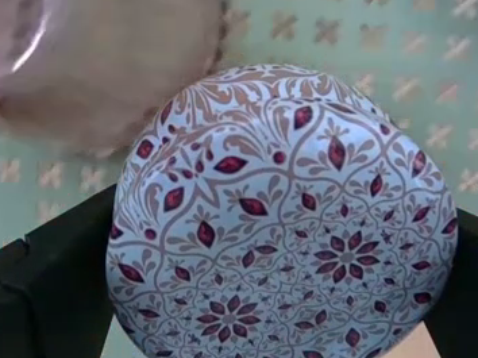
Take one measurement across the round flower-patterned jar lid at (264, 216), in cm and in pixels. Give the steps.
Physical size ≈ 5.8 cm
Opposite edges: (114, 216), (455, 216)
Size in pixels = 455 - 114 = 341 px
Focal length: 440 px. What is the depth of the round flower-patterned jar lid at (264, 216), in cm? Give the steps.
Distance from the camera = focal length × physical size / size in pixels = 440 × 5.8 / 341 = 7.5 cm
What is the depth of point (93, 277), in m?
0.08
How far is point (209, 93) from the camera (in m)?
0.07
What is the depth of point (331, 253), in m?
0.07
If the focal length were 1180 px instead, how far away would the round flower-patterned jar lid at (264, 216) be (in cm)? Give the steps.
Distance from the camera = focal length × physical size / size in pixels = 1180 × 5.8 / 341 = 20.1 cm
